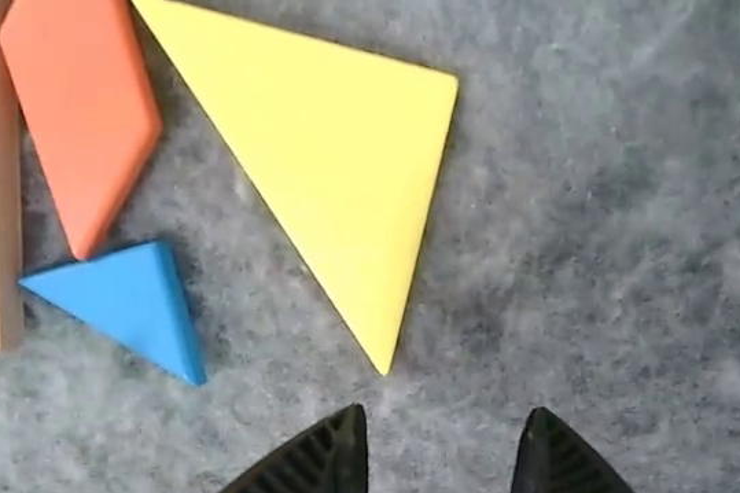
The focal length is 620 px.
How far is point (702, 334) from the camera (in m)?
0.154
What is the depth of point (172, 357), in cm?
15.0
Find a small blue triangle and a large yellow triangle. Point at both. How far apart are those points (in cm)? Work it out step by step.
Small blue triangle: at (128, 294), depth ~ 14.8 cm
Large yellow triangle: at (337, 129), depth ~ 14.1 cm
Gap across the image ~ 6.2 cm
Depth gap = 14.8 - 14.1 = 0.7 cm
Total distance = sqrt(gap across the image**2 + depth gap**2) = sqrt(6.2**2 + 0.7**2) = 6.2 cm
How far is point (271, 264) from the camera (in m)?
0.153
